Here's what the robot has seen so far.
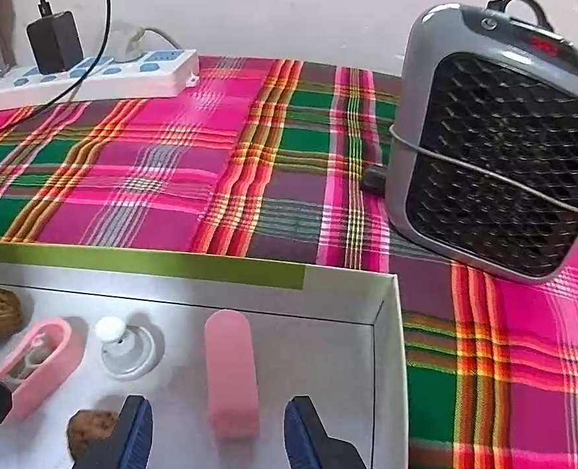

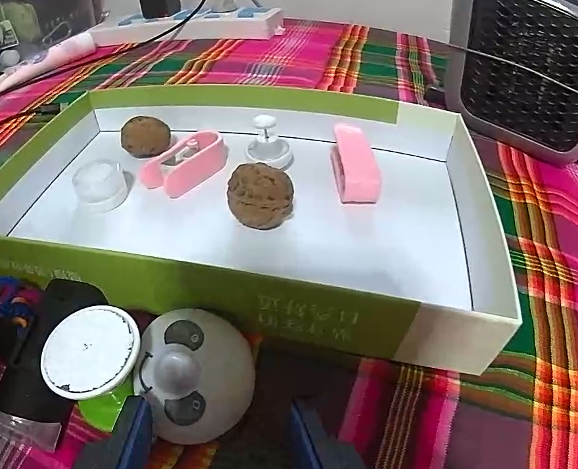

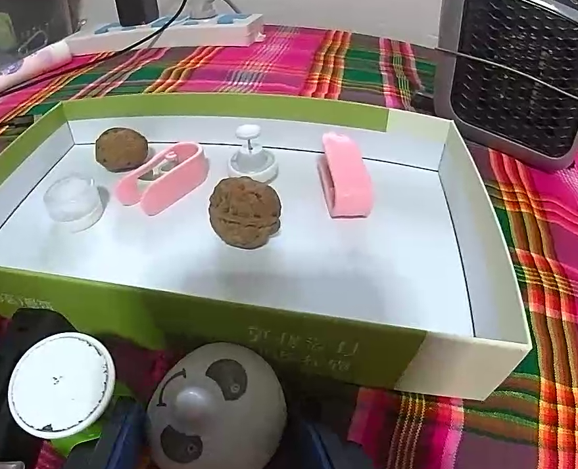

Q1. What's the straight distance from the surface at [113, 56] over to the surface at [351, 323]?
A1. 43.5 cm.

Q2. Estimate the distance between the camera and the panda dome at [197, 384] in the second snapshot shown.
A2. 11.0 cm.

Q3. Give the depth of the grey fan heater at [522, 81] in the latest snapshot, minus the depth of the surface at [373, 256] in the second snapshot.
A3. 4.2 cm.

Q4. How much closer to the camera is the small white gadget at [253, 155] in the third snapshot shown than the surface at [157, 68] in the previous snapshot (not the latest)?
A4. 16.6 cm.

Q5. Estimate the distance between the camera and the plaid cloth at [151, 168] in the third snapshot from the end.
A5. 26.7 cm.

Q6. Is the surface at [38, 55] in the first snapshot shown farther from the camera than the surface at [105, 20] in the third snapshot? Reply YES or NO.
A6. NO.

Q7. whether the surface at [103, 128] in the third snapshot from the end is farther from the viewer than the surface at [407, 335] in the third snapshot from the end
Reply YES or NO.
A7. YES.

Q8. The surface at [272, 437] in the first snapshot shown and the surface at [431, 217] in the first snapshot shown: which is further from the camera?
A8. The surface at [431, 217] in the first snapshot shown.

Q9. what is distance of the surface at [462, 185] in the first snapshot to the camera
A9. 18.2 cm.

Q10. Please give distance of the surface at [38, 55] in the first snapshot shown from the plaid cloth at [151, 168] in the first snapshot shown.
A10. 24.3 cm.

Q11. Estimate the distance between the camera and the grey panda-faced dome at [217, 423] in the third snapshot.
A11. 9.8 cm.

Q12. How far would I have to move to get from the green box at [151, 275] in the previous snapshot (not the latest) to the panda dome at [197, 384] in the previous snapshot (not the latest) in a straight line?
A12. 4.3 cm.

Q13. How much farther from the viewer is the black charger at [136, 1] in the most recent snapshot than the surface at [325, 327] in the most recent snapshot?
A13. 30.4 cm.

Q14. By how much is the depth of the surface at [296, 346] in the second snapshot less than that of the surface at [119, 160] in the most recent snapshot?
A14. 6.3 cm.

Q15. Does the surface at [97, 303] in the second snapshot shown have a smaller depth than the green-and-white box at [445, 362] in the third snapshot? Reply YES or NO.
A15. NO.

